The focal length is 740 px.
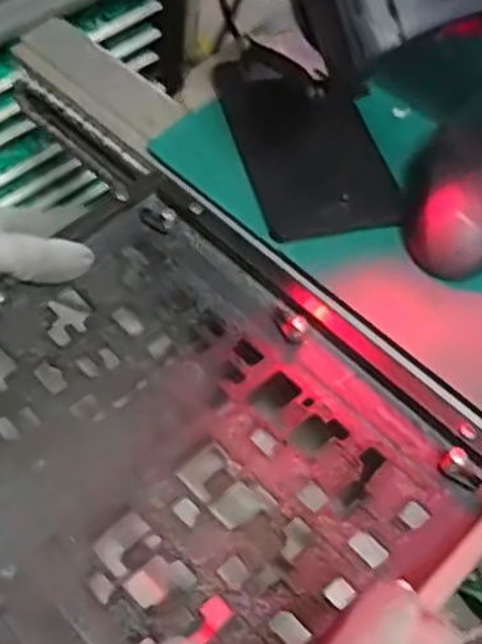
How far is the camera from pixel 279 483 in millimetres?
356

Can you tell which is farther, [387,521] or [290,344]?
[290,344]

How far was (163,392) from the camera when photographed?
1.236 feet

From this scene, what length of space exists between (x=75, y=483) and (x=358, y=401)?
0.149 meters

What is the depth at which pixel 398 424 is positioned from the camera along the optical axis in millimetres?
378

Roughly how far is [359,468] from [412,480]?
0.026m

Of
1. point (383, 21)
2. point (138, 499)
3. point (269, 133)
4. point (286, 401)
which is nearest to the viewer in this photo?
point (383, 21)

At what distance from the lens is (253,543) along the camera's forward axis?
340 millimetres

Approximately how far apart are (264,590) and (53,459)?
0.387ft

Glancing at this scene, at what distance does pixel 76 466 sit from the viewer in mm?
352

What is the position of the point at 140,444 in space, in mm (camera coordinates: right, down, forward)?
(-51, 61, 360)

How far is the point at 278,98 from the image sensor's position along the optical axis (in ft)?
1.575

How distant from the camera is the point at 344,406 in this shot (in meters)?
0.380

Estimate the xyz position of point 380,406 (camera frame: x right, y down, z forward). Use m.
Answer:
(0.070, 0.044, 0.383)

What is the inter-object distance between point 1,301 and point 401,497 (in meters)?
0.227

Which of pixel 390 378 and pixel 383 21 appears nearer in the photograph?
pixel 383 21

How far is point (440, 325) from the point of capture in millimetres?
496

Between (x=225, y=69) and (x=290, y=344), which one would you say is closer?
(x=290, y=344)

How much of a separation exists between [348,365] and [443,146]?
0.144 m

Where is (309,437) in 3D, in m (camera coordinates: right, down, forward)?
(0.033, 0.058, 0.370)

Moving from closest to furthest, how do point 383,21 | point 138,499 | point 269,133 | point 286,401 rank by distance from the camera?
point 383,21, point 138,499, point 286,401, point 269,133

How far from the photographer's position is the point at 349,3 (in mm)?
300

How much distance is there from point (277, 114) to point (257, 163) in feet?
0.158
